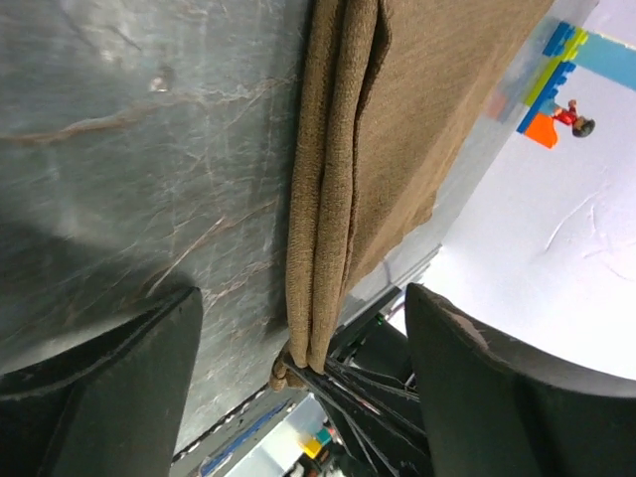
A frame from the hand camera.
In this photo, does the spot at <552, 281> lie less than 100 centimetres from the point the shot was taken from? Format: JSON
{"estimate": true}
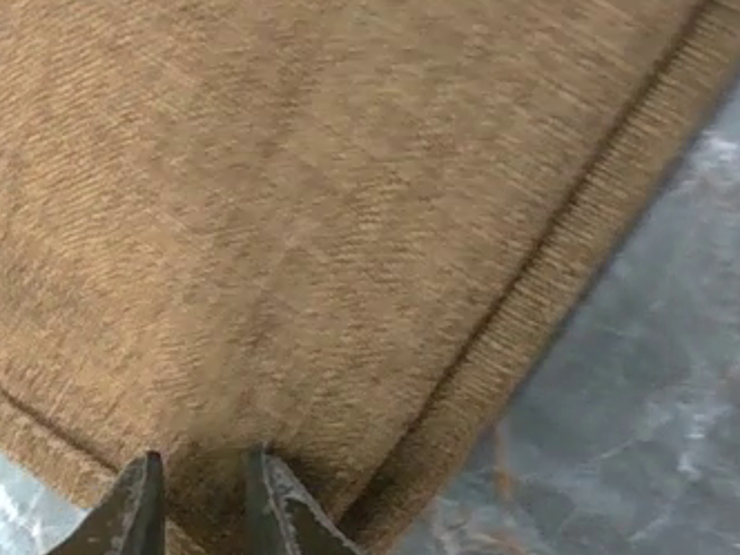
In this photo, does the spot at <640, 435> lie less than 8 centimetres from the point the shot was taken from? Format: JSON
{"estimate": false}
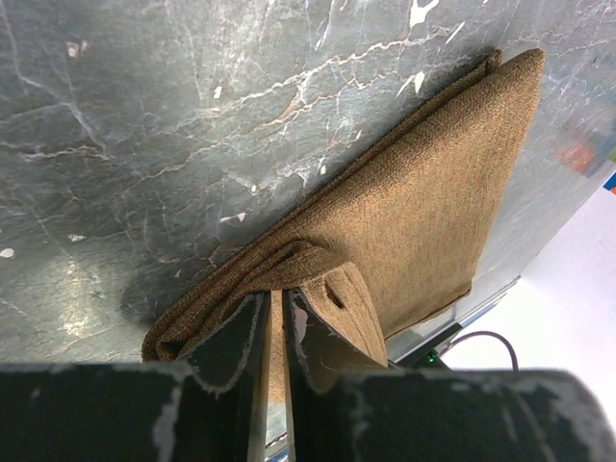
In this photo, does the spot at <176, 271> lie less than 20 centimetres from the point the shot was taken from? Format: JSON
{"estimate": true}
